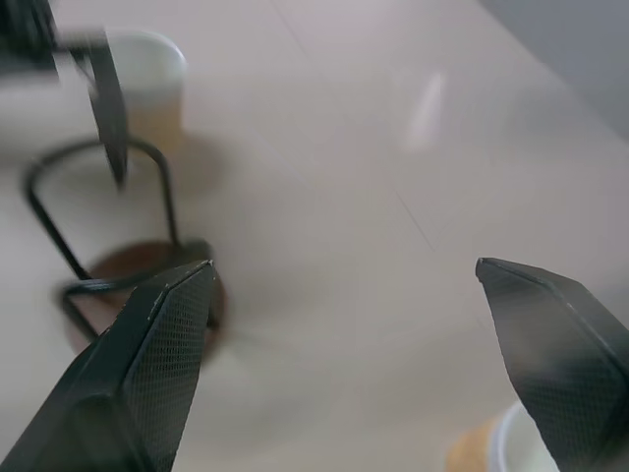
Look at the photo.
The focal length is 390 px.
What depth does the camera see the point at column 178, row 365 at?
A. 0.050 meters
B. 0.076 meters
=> B.
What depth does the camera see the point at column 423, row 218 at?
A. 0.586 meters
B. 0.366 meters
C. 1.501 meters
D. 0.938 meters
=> B.
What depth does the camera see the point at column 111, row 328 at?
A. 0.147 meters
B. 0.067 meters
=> B.
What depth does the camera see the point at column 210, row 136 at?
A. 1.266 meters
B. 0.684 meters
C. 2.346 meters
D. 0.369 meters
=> D.
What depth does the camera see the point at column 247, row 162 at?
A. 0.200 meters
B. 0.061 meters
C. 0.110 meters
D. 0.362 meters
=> D.
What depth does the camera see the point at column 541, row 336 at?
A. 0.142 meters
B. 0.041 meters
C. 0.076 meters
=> C.
